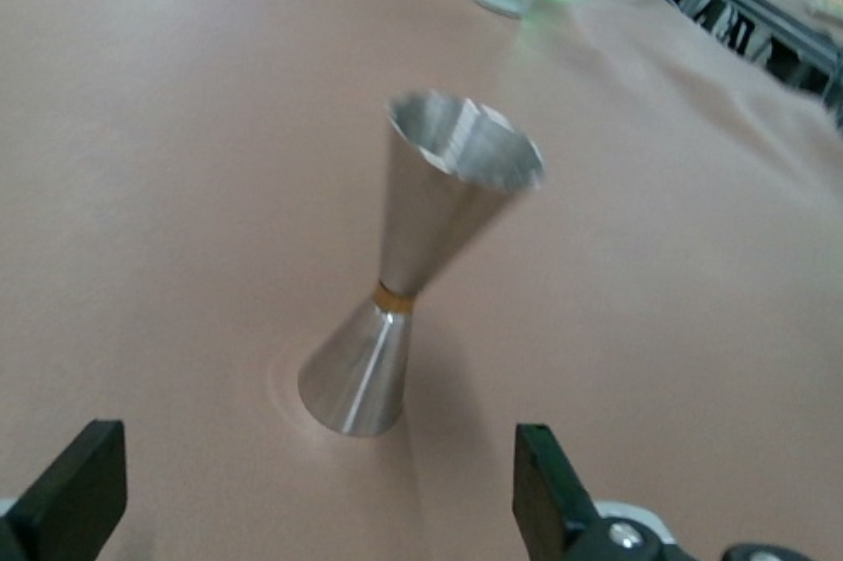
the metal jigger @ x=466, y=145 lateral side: Right.
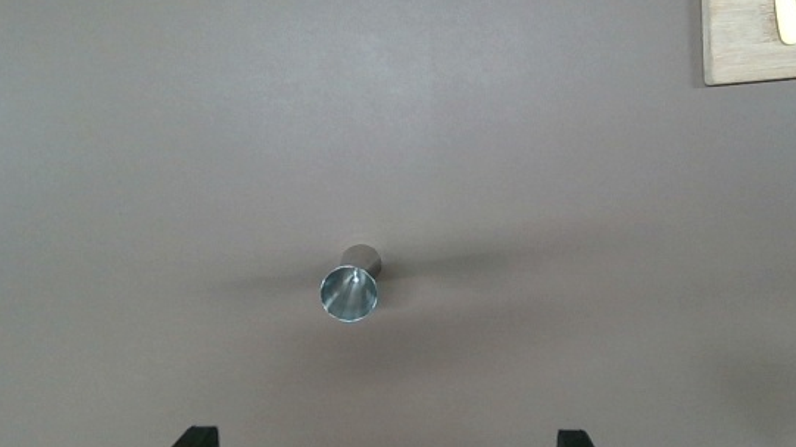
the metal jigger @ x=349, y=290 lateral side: Left.
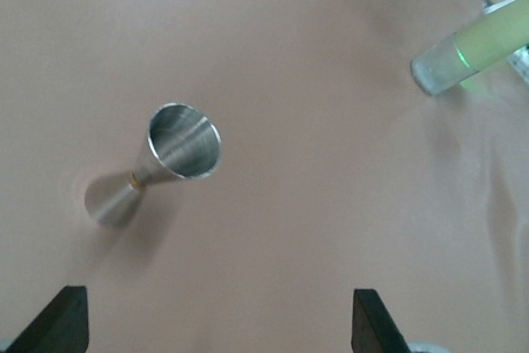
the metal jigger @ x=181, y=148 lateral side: Left.
